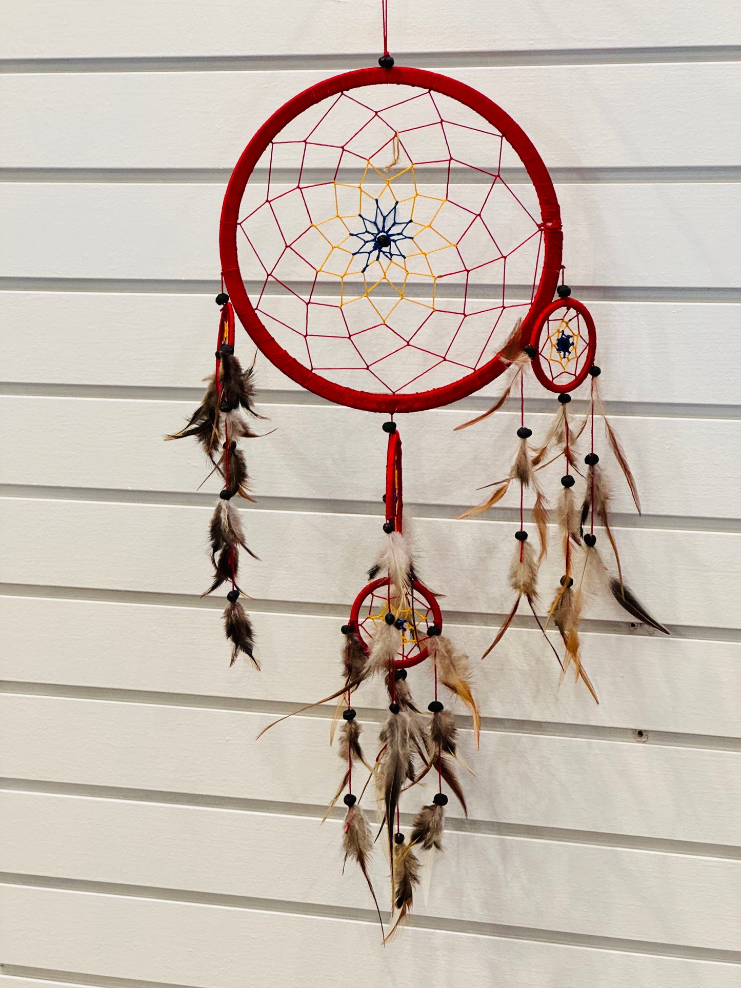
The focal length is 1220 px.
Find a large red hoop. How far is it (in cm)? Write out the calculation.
Pixel: (264, 143)
Endpoints: (287, 375), (486, 99)
Size in pixels = sqrt((486 - 287)^2 + (375 - 99)^2) = 340 px
Actual size ≈ 21.4 cm
Depth = focal length * actual size / size in pixels = 1220 * 21.4 / 340 = 76.8 cm
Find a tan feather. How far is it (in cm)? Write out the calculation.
Pixel: (360, 848)
Endpoints: (350, 806), (382, 935)
Size in pixels = sqrt((382 - 350)^2 + (935 - 806)^2) = 133 px
Actual size ≈ 8.9 cm
Depth = focal length * actual size / size in pixels = 1220 * 8.9 / 133 = 81.6 cm
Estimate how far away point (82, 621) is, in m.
0.903
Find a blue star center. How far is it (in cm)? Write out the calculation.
Pixel: (381, 235)
Endpoints: (363, 270), (398, 203)
Size in pixels = sqrt((398 - 363)^2 + (270 - 203)^2) = 76 px
Actual size ≈ 5.1 cm
Depth = focal length * actual size / size in pixels = 1220 * 5.1 / 76 = 81.9 cm
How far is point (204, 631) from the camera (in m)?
0.891
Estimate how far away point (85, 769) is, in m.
0.915
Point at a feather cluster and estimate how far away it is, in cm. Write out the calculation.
Pixel: (231, 468)
Endpoints: (222, 347), (234, 661)
Size in pixels = sqrt((234 - 222)^2 + (661 - 347)^2) = 314 px
Actual size ≈ 20.4 cm
Depth = focal length * actual size / size in pixels = 1220 * 20.4 / 314 = 79.3 cm
